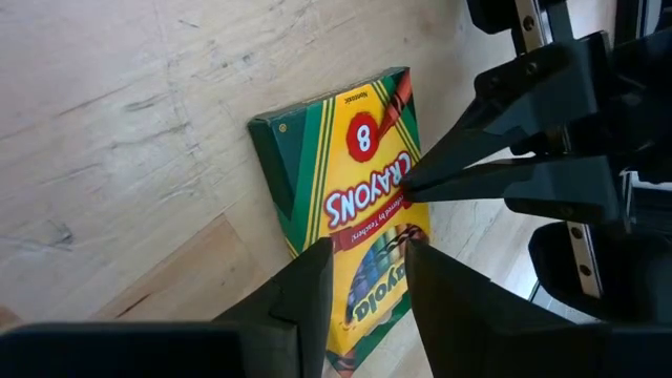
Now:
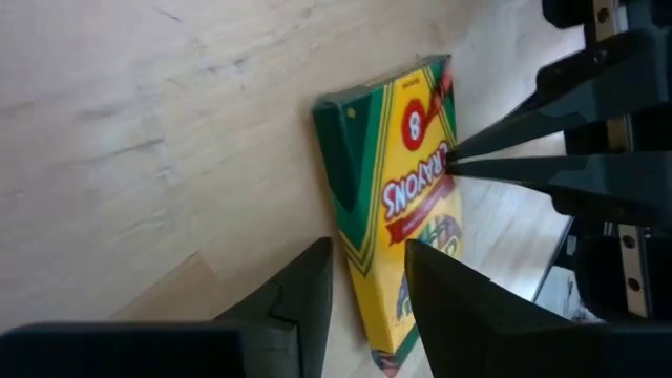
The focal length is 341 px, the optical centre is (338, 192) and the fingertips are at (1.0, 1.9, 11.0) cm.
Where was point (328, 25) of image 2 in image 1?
[320, 21]
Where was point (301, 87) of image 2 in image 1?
[300, 76]
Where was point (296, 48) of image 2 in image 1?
[293, 43]
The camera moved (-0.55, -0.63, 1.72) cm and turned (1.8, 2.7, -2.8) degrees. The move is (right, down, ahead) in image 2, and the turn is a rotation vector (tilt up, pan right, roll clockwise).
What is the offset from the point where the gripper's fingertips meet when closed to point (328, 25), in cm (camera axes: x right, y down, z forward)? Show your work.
In image 1: (320, 21)
Lens distortion: small
Corrected for the turn = (320, 21) rotated by (-1.8, -2.7, 2.8) degrees = (312, 33)
Parallax in x = 312 − 328 = -16 px
Pixels from centre = 312 − 338 = -26 px
Depth = (focal length × move right − pixels from centre × move ahead) ÷ parallax = (341 × (-0.55) − (-26) × 1.72) ÷ (-16) = (-187.55 − (-44.72)) ÷ (-16) = -142.83 ÷ (-16) = 8.9 cm
Right of the camera = (x − centre x) × depth ÷ focal length = (328 − 338) × 8.9 ÷ 341 = -0.3 cm
Down from the camera = (y − centre y) × depth ÷ focal length = (25 − 192) × 8.9 ÷ 341 = -4.4 cm
From the fingertips = (right, down, depth) − fingertips = (-0.3, -4.4, 8.9) − (1.0, 1.9, 11.0) = (-1.3, -6.3, -2.1) cm
Is that point where the fingertips would close? no
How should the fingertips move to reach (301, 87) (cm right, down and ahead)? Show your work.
In image 1: (300, 76)
Lens distortion: small, but the parallax is too slight for a reliable depth
Depth ≈ 9.5 cm
Right of the camera = (x − centre x) × depth ÷ focal length = (301 − 338) × 9.5 ÷ 341 = -1.0 cm
Down from the camera = (y − centre y) × depth ÷ focal length = (87 − 192) × 9.5 ÷ 341 = -2.9 cm
From the fingertips = (right, down, depth) − fingertips = (-1.0, -2.9, 9.5) − (1.0, 1.9, 11.0) = (-2.0, -4.8, -1.5) cm
Is that point where the fingertips would close? no
